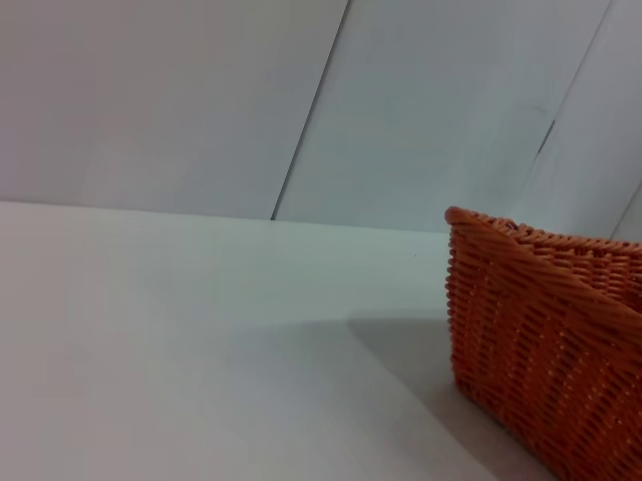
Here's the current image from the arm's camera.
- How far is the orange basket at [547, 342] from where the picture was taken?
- Roughly 31.5 cm.
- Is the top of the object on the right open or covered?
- Its top is open.
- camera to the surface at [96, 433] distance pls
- 26.3 cm or so.
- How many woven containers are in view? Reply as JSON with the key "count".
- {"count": 1}
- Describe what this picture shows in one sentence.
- An orange-red woven basket sits at the right side of a plain white surface, with pale panels behind it.
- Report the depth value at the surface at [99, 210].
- It's about 46.9 cm away.
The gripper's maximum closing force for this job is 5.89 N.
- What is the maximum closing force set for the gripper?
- 5.89 N
